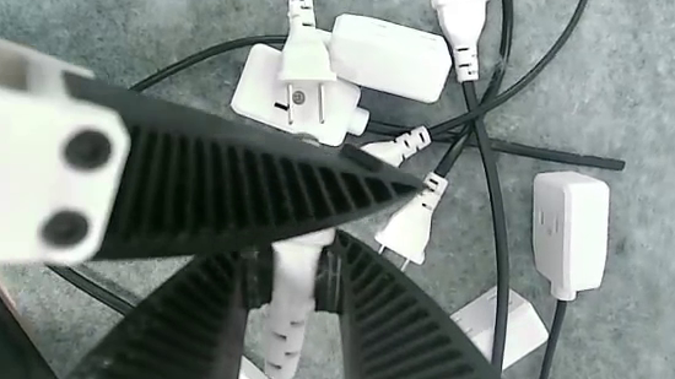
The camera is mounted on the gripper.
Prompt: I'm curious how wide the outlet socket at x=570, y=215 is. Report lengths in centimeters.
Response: It's about 3.2 cm across.

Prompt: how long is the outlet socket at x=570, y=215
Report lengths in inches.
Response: 2.3 in or so.

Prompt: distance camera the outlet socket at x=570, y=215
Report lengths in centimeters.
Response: I'd estimate 23.5 cm.

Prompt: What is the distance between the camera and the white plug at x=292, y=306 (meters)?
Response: Roughly 0.128 m from the viewpoint.

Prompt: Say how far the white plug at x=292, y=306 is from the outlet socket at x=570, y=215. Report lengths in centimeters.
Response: Best guess: 15.3 cm.

